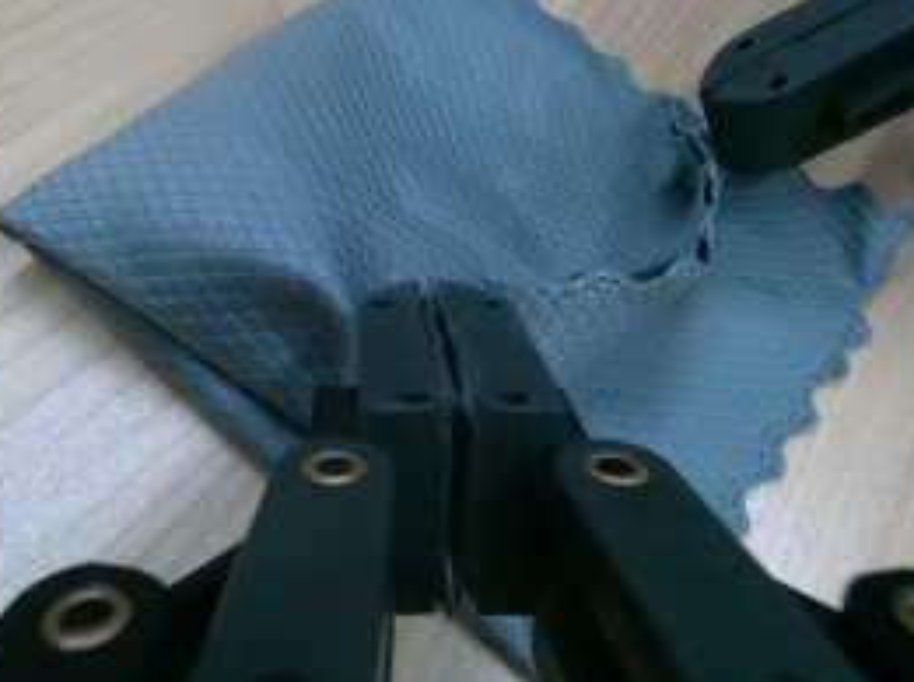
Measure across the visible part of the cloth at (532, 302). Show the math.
Physical size ≈ 11.7 cm
Opposite edges: (179, 92), (778, 448)
Size in pixels = sqrt((778 - 179)^2 + (448 - 92)^2) = 697 px
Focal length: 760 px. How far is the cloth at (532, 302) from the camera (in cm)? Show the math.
Depth = focal length * physical size / size in pixels = 760 * 11.7 / 697 = 12.8 cm
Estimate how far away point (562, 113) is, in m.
0.161
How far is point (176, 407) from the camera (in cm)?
11.7
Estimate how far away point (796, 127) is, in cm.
13.8
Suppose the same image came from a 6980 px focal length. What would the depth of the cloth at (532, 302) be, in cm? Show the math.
Depth = focal length * physical size / size in pixels = 6980 * 11.7 / 697 = 117.2 cm
